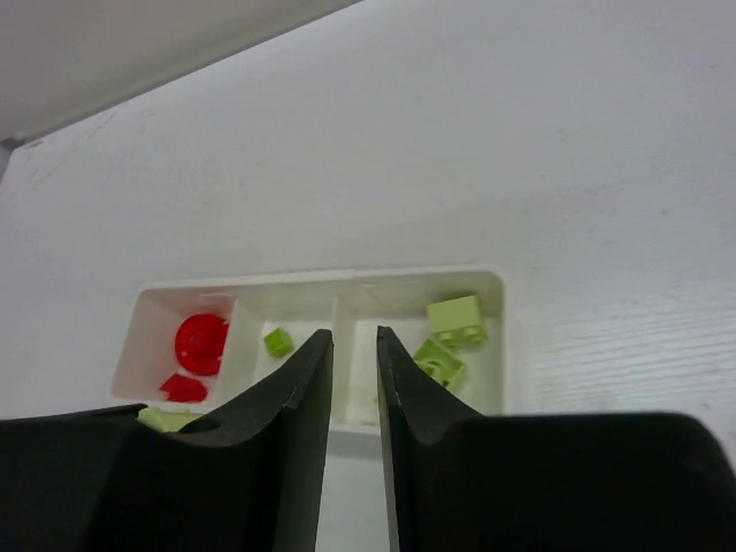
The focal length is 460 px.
### Is the width of the small green lego at (455, 321) smaller than 10mm? (Y/N)
N.

### Tell me the move, in the camera's own directions (left/right, up/down, forward/back), that brings the small green lego at (455, 321) to where the white tray at (346, 301) is. Measure in mm.
70mm to the left; 10mm up; 42mm forward.

